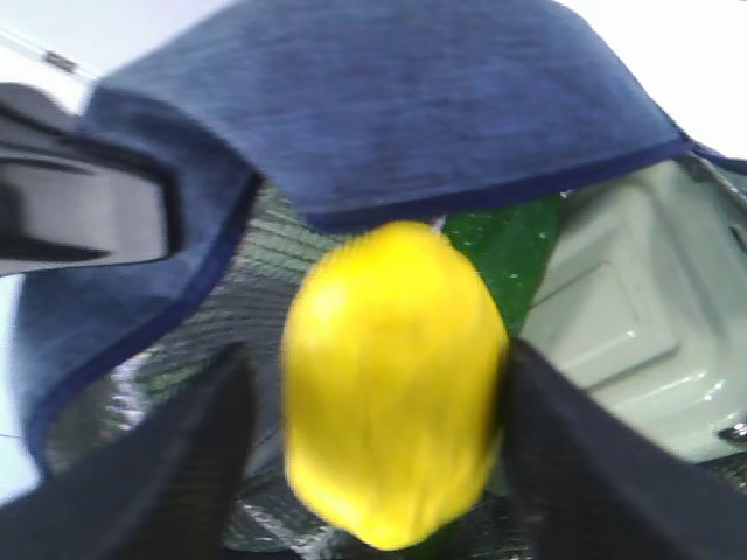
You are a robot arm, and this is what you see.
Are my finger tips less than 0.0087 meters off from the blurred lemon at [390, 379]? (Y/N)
N
